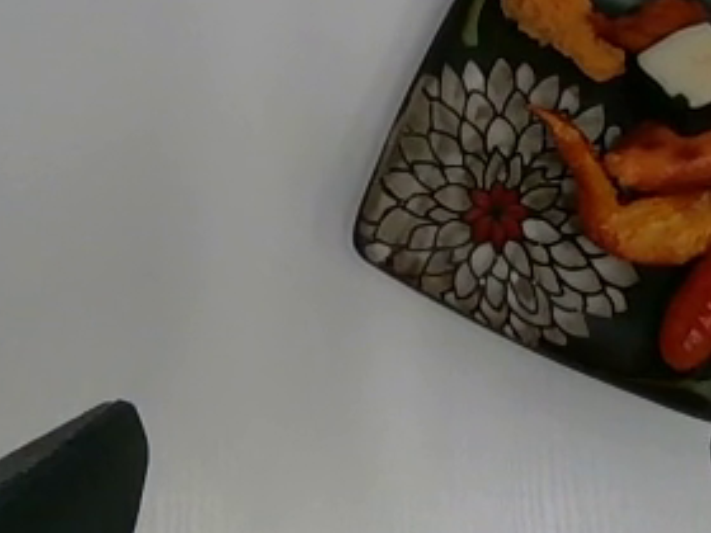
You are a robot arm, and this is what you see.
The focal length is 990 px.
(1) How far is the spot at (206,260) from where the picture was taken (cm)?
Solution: 44.9 centimetres
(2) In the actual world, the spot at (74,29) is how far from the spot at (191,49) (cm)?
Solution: 5.3 centimetres
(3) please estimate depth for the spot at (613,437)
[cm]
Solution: 43.4 centimetres
